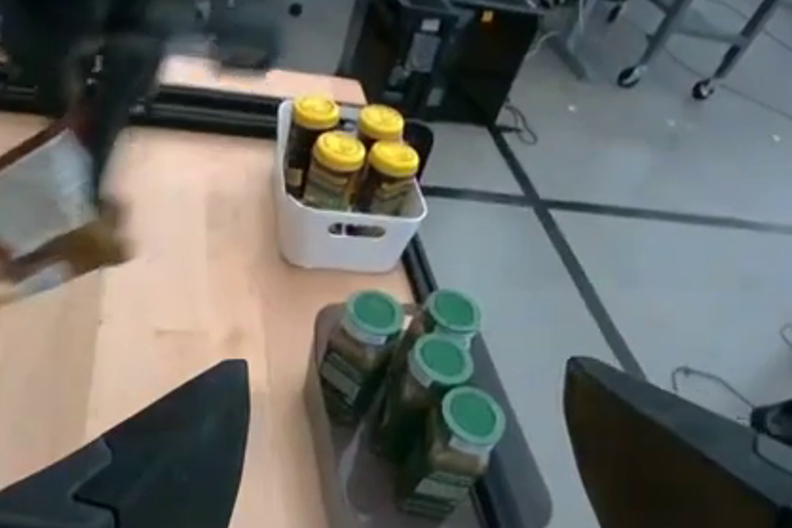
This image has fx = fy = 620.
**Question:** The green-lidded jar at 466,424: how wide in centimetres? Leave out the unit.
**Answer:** 4.6

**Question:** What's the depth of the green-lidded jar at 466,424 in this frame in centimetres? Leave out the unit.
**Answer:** 40.0

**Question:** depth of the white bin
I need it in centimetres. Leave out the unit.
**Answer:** 60.1

